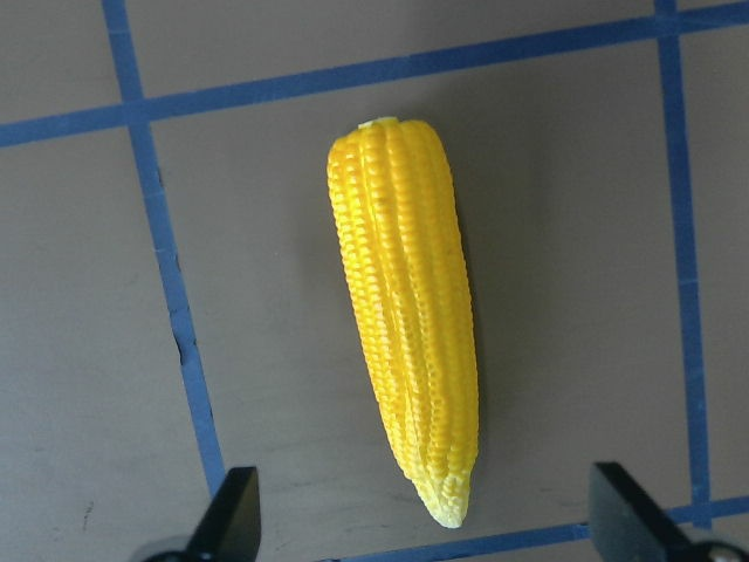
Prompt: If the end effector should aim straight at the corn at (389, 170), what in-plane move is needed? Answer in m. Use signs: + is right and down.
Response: (-0.008, -0.094)

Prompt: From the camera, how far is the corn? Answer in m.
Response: 0.199

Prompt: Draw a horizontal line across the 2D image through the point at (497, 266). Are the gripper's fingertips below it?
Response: yes

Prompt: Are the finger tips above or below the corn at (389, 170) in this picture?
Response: below

